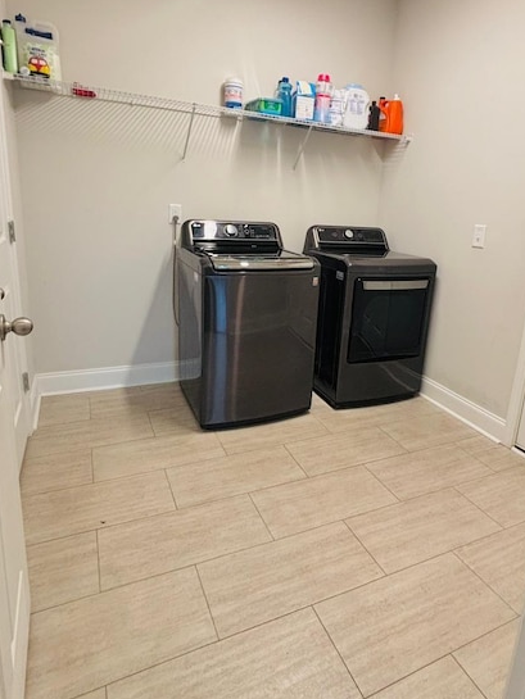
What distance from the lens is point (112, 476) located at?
208 centimetres

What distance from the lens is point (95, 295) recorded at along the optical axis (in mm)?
2733

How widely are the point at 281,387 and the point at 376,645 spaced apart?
1.33 m

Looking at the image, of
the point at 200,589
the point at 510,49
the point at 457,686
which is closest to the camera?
the point at 457,686

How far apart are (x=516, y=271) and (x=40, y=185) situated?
2617 mm

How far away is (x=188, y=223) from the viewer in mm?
2613

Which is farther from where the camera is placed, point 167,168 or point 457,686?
point 167,168

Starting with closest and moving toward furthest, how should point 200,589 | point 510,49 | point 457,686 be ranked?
point 457,686 < point 200,589 < point 510,49

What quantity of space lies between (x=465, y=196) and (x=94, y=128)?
216 centimetres

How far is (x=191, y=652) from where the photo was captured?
135 cm

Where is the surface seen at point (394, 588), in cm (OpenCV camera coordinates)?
(46, 79, 153)

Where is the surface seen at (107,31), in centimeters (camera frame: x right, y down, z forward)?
(-82, -172, 230)

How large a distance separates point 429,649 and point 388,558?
33 cm

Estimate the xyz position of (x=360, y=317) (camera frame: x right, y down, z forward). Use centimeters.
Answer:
(59, -21, 255)

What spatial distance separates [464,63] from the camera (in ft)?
7.61

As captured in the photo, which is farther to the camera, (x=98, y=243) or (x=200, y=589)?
(x=98, y=243)

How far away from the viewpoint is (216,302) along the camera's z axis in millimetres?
2168

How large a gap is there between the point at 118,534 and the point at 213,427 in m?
0.79

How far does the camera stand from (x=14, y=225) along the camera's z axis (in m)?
2.10

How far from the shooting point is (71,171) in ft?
8.10

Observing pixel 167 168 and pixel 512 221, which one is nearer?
pixel 512 221

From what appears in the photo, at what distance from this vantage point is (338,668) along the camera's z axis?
129cm

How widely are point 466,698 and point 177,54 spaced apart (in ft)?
10.1
